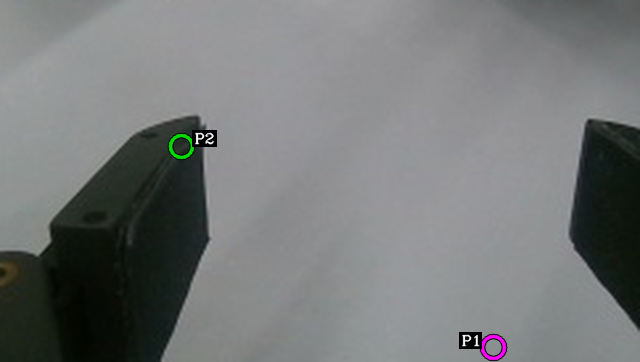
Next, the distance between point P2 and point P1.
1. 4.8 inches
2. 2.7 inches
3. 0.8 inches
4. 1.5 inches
1.
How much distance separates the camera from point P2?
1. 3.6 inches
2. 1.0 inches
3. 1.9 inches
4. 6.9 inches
1.
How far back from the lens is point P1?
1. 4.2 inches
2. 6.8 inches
2.
